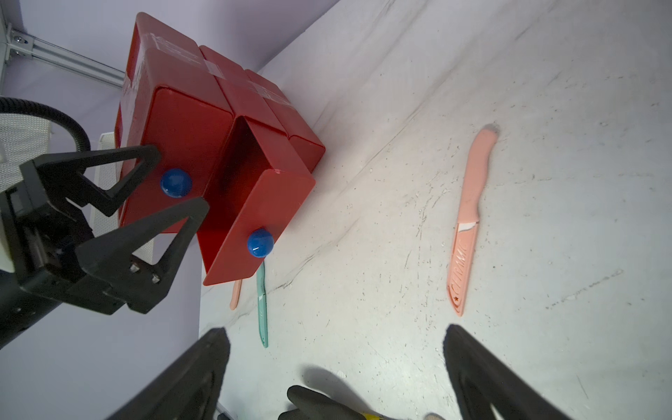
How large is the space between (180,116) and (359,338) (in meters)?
0.318

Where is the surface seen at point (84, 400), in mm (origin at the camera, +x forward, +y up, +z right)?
(526, -408, -552)

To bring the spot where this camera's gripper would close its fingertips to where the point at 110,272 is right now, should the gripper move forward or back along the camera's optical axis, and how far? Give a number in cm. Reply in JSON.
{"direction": "forward", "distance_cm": 5.0}

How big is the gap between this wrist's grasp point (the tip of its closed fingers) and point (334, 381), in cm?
29.8

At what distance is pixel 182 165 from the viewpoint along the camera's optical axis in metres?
0.266

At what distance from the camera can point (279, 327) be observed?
421 mm

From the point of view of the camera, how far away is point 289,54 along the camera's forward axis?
0.466 m

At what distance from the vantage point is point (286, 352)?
0.403 meters

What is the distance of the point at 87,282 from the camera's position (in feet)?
0.509

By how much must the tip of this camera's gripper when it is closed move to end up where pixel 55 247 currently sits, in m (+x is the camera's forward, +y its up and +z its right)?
(0.060, 0.024, -0.183)

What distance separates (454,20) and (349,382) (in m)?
0.431

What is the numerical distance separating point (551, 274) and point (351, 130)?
26.6cm

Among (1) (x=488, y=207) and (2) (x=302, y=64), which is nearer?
(1) (x=488, y=207)

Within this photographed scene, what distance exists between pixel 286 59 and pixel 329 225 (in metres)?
0.329

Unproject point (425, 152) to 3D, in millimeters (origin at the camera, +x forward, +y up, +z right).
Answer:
(272, 57, 109)

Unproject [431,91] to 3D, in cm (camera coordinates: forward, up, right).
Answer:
(27.3, 12.3, 11.5)

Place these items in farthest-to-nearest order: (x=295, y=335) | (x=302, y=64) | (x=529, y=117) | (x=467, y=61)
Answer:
(x=302, y=64), (x=295, y=335), (x=467, y=61), (x=529, y=117)

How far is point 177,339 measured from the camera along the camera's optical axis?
2.187 feet

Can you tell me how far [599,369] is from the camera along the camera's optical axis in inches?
6.84

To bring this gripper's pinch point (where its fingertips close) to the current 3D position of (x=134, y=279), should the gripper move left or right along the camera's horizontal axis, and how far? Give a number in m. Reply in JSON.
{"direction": "left", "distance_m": 0.135}

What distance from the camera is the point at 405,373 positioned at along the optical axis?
0.267 m

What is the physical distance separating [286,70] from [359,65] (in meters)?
0.188

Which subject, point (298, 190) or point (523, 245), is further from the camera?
point (298, 190)

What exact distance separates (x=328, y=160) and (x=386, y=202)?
0.397 feet

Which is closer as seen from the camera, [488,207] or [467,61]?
[488,207]

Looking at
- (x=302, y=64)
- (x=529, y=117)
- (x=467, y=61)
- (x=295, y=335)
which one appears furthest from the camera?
(x=302, y=64)

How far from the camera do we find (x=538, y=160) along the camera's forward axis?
20.5cm
